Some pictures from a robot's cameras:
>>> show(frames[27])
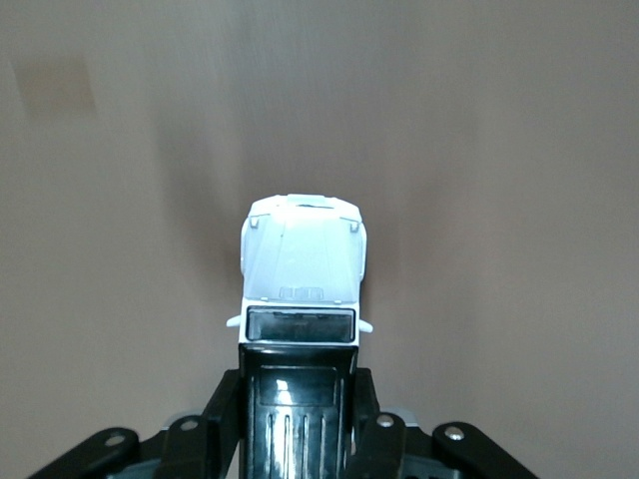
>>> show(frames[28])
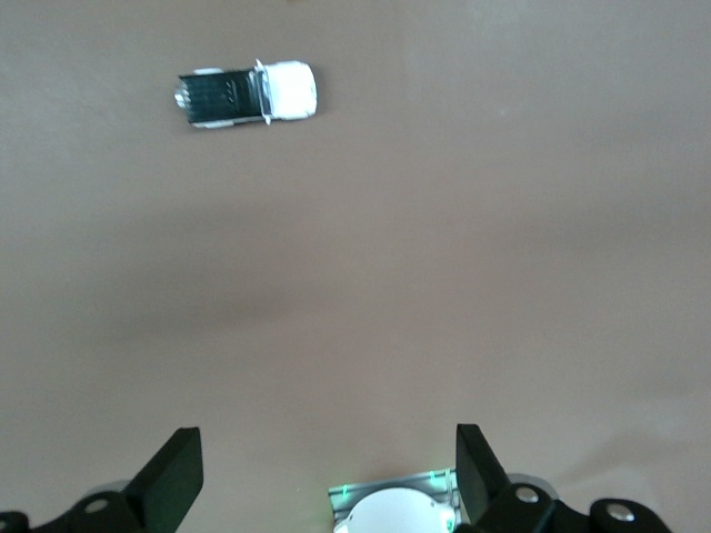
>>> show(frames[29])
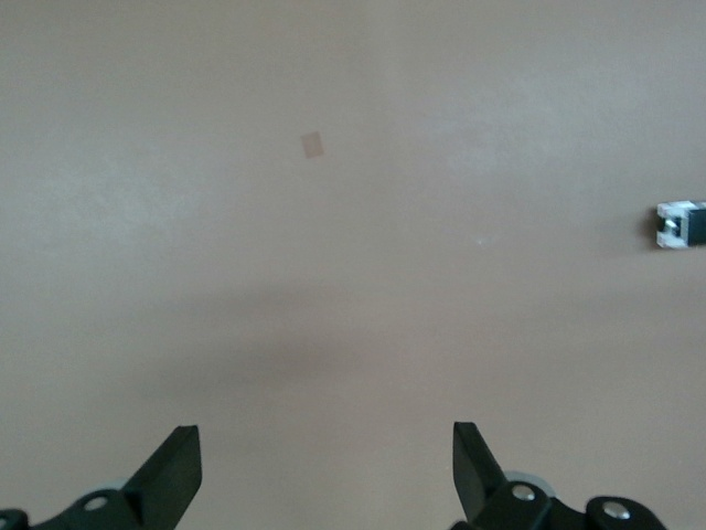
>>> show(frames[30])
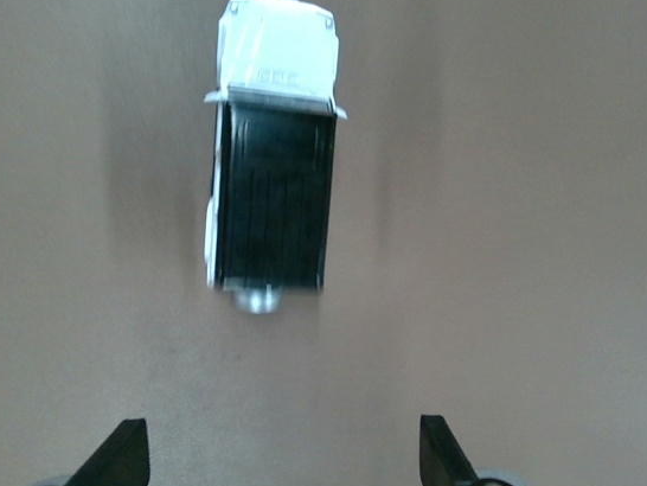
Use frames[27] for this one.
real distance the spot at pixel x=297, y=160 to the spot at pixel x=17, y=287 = 14.0 cm
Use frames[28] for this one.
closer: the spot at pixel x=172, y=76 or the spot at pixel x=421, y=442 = the spot at pixel x=172, y=76
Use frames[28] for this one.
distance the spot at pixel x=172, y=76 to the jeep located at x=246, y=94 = 8.6 cm
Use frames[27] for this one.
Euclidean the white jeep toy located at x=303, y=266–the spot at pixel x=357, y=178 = 5.2 cm
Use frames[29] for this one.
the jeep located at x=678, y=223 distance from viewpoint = 50.4 cm
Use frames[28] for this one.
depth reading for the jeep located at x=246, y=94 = 41.6 cm
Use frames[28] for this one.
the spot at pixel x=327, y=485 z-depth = 63.4 cm
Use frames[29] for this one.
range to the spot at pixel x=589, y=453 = 57.5 cm
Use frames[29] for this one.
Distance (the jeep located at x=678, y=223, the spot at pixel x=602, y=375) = 21.1 cm
